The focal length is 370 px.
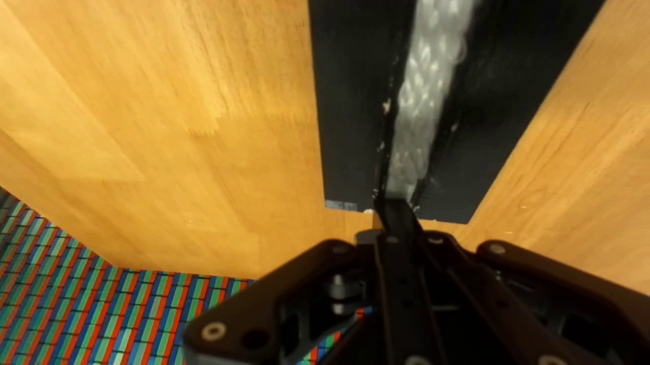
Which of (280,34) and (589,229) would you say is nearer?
(280,34)

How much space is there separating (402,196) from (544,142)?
0.099 m

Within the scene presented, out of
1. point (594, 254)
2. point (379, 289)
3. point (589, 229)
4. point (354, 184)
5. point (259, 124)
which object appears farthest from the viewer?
point (594, 254)

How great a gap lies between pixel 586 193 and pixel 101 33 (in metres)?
0.290

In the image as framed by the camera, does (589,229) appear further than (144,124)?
Yes

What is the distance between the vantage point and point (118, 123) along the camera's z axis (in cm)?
23.1

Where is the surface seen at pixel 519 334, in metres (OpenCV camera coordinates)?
(0.039, 0.031, 0.076)

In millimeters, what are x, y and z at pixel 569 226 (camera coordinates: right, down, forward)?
(179, 31, 275)

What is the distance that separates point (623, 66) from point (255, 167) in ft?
0.672

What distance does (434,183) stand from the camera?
0.157 metres

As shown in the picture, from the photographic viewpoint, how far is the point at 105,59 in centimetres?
18.8

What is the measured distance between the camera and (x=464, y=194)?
0.161 meters

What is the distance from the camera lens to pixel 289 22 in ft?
0.524

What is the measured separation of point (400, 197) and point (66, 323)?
863 millimetres

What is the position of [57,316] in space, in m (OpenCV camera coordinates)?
(-0.556, 0.271, 0.768)

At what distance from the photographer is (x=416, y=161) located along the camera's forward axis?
148 mm

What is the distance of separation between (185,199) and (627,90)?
11.56 inches

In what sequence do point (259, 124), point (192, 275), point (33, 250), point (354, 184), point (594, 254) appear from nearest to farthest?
point (354, 184) < point (259, 124) < point (594, 254) < point (192, 275) < point (33, 250)

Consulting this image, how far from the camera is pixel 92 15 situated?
0.167 meters

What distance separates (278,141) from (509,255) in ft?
0.494

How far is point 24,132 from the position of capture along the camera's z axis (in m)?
0.250

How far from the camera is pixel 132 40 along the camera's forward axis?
0.580ft
